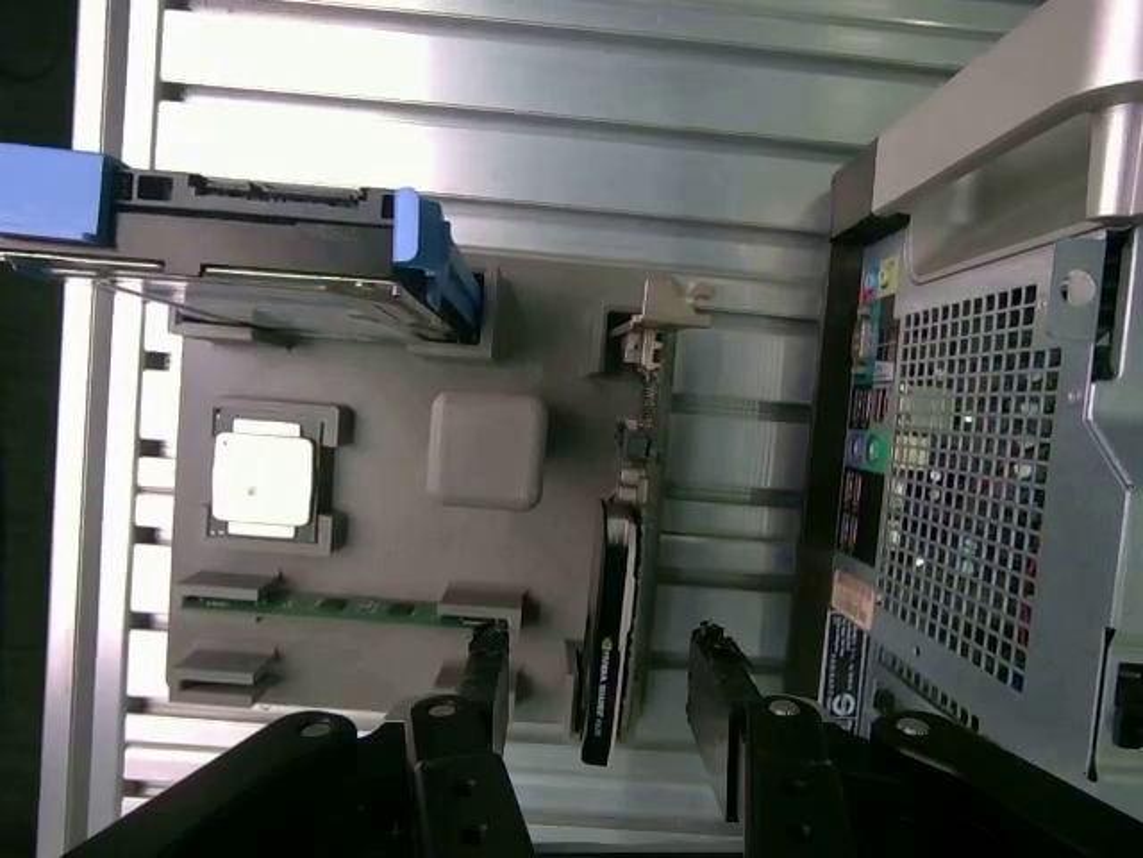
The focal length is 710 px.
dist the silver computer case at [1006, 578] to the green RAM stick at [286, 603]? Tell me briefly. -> Just about 267 mm.
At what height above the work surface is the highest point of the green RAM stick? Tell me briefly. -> Its top is 33 mm up.
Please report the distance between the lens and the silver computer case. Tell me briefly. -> It's 198 mm away.
